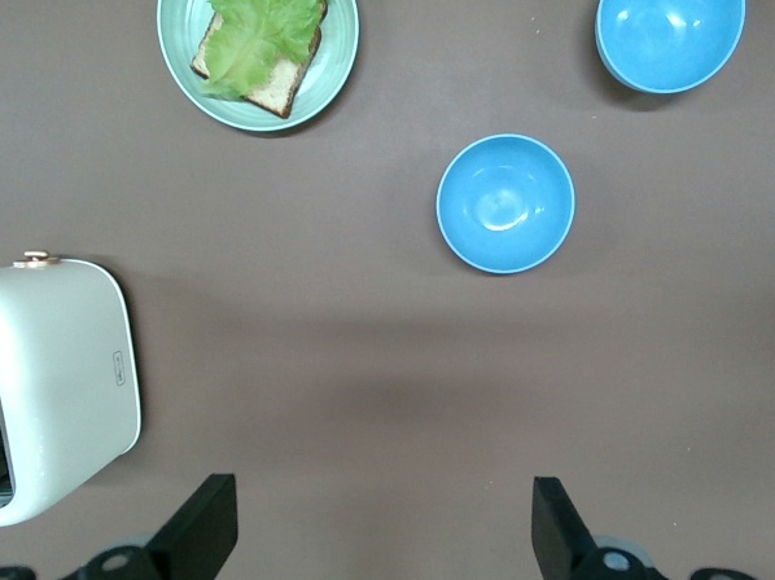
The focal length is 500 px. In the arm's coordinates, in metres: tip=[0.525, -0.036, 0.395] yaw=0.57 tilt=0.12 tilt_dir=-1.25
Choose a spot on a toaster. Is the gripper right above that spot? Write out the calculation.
Toaster: pixel (70, 408)
Going straight down, the gripper lands at: (420, 280)
Offset right in the image ≈ -0.319 m
Offset up in the image ≈ -0.092 m
Image right, in the arm's axes = (cos(yaw), sin(yaw)) = (cos(0.57), sin(0.57)) = (0.842, 0.540)
Image up, in the arm's axes = (-sin(yaw), cos(yaw)) = (-0.540, 0.842)
Move = offset right × image right + offset up × image up = -0.319 × (0.842, 0.540) + (-0.092) × (-0.540, 0.842) = (-0.219, -0.250) m
Goal = tip + move = (0.525, -0.036) + (-0.219, -0.250) = (0.306, -0.286) m
Length of the move = √((-0.219)² + (-0.250)²) = 0.332 m
Lined up (within 0.02 m)? 0.332 ≥ 0.02, so no
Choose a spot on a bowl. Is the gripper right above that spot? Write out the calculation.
Bowl: pixel (506, 205)
Going straight down, the gripper lands at: (420, 280)
Offset right in the image ≈ 0.092 m
Offset up in the image ≈ 0.080 m
Image right, in the arm's axes = (cos(yaw), sin(yaw)) = (cos(0.57), sin(0.57)) = (0.842, 0.540)
Image up, in the arm's axes = (-sin(yaw), cos(yaw)) = (-0.540, 0.842)
Move = offset right × image right + offset up × image up = 0.092 × (0.842, 0.540) + 0.080 × (-0.540, 0.842) = (0.034, 0.117) m
Goal = tip + move = (0.525, -0.036) + (0.034, 0.117) = (0.559, 0.081) m
Length of the move = √(0.034² + 0.117²) = 0.122 m
Lined up (within 0.02 m)? 0.122 ≥ 0.02, so no
